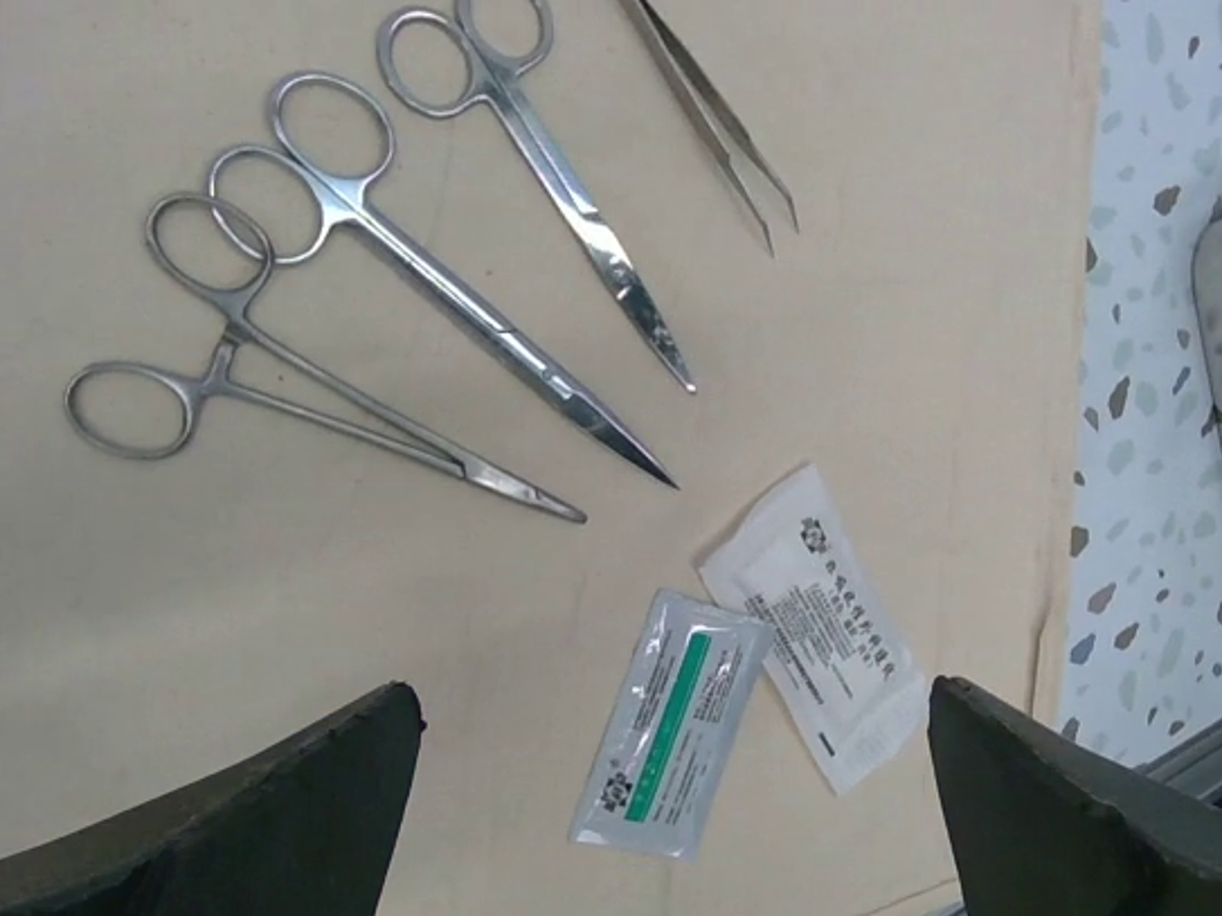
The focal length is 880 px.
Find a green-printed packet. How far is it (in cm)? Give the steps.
Pixel: (696, 662)
Endpoints: (630, 848), (715, 608)
Size in the image = √((715 - 630)² + (848 - 608)²) = 255 px
Actual size ≈ 9.2 cm
Distance from the camera = focal length · actual size / size in the image = 880 · 9.2 / 255 = 31.7 cm
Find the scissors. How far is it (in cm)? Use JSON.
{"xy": [430, 448], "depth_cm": 25.9}
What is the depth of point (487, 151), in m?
0.252
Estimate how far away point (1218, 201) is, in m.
0.417
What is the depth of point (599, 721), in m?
0.300
